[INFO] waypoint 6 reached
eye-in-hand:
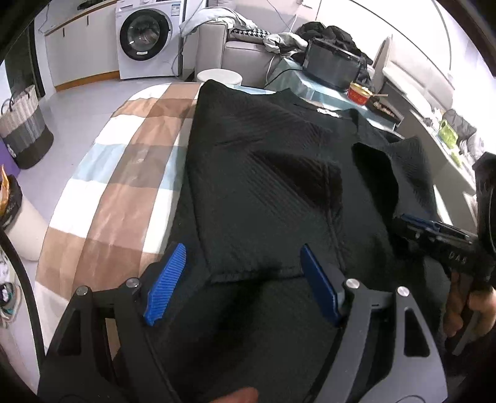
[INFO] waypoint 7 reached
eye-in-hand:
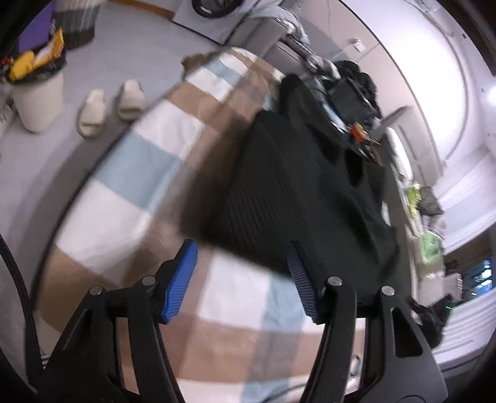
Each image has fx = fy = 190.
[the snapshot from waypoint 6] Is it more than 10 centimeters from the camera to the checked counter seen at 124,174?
Yes
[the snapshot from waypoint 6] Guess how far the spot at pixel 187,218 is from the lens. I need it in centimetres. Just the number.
14.8
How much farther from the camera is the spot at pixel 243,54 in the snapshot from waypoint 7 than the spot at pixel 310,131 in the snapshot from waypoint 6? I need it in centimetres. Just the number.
13.6
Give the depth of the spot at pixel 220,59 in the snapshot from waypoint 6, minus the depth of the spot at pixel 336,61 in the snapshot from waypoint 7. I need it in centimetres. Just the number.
-43.7
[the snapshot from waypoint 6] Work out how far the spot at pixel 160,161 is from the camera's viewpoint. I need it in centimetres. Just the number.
21.7
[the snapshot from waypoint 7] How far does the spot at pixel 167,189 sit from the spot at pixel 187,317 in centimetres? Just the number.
11.5
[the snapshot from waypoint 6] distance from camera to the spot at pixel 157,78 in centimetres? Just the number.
156.5
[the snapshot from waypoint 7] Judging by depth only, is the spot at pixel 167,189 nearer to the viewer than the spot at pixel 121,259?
No
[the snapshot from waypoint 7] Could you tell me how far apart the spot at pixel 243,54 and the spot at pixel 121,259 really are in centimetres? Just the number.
50.9
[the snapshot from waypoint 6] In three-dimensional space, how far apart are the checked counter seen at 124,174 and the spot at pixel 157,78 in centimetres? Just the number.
197.7
